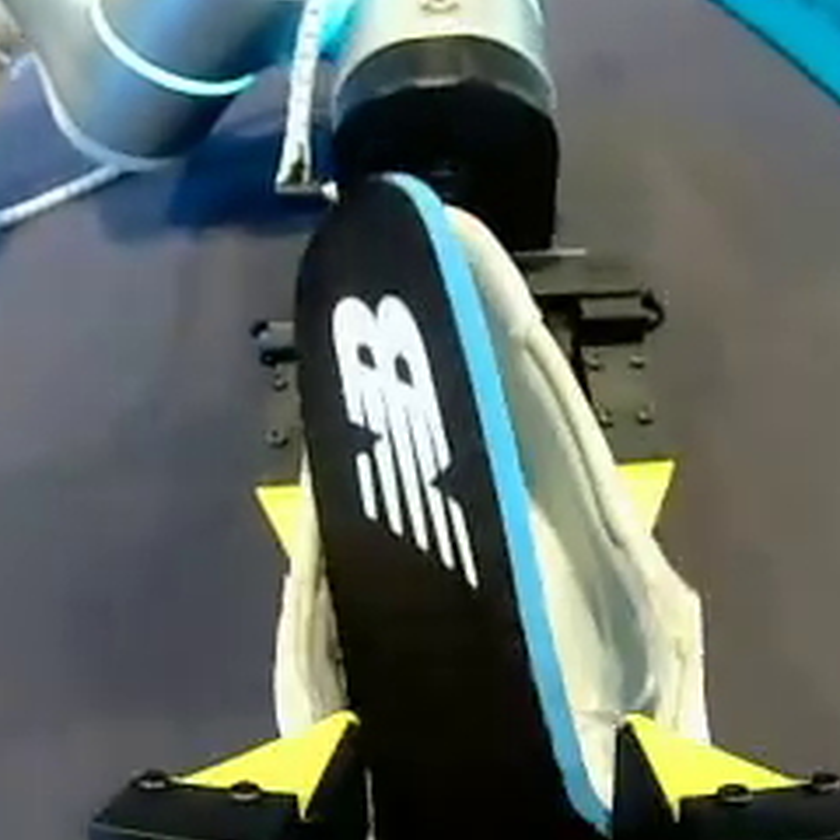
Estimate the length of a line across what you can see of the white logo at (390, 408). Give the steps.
Actual size ≈ 5.1 cm
Endpoints: (368, 305), (422, 548)
Size in pixels = √((422 − 368)² + (548 − 305)²) = 249 px
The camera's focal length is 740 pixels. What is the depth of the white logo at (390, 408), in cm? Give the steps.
Distance from the camera = focal length × actual size ÷ size in pixels = 740 × 5.1 ÷ 249 = 15.2 cm
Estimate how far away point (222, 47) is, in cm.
28.2
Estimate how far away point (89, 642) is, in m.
0.234
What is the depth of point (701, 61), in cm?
43.3
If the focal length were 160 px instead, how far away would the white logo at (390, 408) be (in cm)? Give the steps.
Distance from the camera = focal length × actual size ÷ size in pixels = 160 × 5.1 ÷ 249 = 3.3 cm
